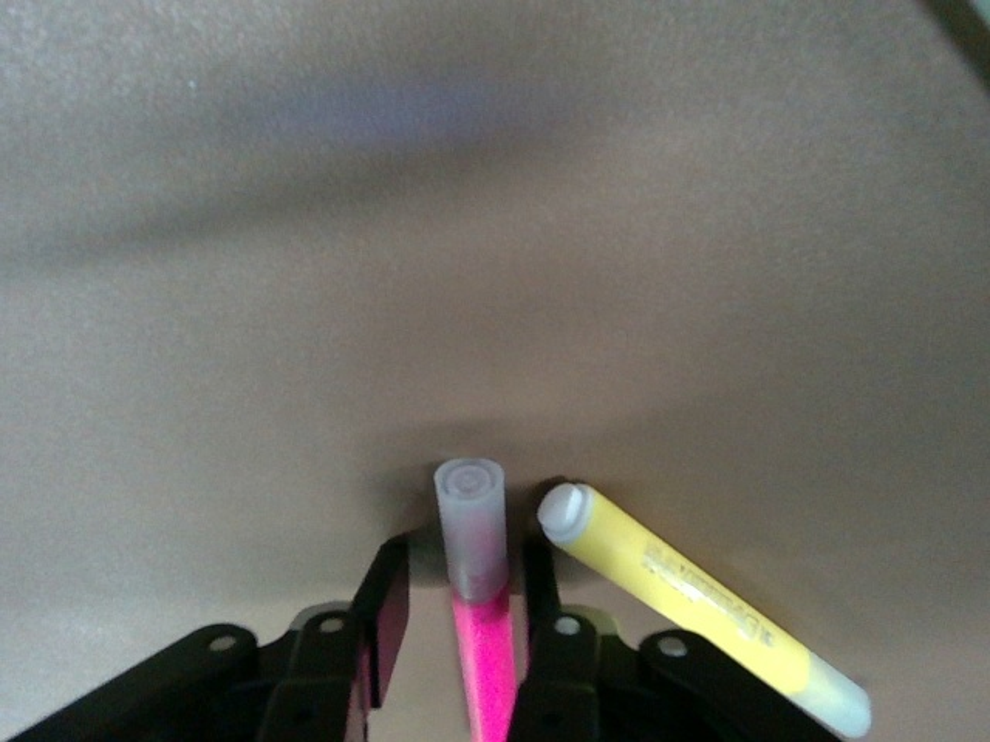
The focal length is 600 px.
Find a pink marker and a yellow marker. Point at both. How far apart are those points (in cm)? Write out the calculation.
Pink marker: at (469, 483), depth ≈ 13.6 cm
Yellow marker: at (579, 518), depth ≈ 13.7 cm
Difference in the image plane ≈ 2.6 cm
Depth difference = 13.7 - 13.6 = 0.1 cm
Straight-line distance = sqrt(difference in the image plane^2 + depth difference^2) = sqrt(2.6^2 + 0.1^2) = 2.6 cm
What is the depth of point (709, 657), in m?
0.106
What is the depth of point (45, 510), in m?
0.153
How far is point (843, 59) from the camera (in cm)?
9.1
